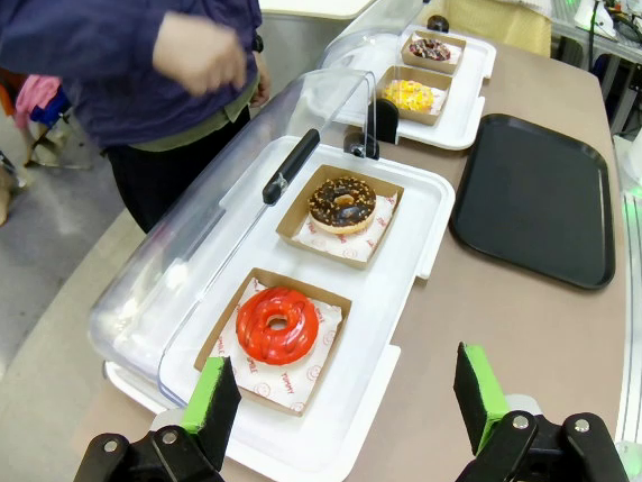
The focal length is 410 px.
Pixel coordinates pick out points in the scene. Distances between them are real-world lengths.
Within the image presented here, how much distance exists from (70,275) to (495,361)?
1.870 metres

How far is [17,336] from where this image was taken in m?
1.484

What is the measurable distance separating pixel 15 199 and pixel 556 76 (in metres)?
2.776

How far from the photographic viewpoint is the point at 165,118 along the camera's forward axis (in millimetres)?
658

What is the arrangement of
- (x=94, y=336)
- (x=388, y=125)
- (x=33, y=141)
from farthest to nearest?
(x=33, y=141) > (x=388, y=125) > (x=94, y=336)

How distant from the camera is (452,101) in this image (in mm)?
733

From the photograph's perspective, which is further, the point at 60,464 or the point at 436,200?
the point at 60,464

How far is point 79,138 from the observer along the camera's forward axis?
2249mm

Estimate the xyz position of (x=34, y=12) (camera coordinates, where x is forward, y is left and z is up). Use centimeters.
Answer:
(33.7, 33.6, 26.8)

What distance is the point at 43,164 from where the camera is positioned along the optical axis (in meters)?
2.170

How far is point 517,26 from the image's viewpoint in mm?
1246

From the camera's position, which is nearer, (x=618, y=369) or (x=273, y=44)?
(x=618, y=369)

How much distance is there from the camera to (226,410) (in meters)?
0.132

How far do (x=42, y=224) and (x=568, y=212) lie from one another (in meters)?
2.352

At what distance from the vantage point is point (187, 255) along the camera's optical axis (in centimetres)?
32.7

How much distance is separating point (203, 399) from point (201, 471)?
0.116 ft

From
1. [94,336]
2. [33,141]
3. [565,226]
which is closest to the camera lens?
[94,336]

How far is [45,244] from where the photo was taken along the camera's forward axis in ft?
5.913

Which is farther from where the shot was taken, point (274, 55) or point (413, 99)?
point (274, 55)

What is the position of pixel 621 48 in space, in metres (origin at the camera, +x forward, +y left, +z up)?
(1.166, -1.196, 0.756)

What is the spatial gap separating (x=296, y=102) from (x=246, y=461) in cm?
44.3

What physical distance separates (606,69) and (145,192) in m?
2.152

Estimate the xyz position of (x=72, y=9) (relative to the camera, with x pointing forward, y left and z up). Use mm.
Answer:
(351, 285, 266)
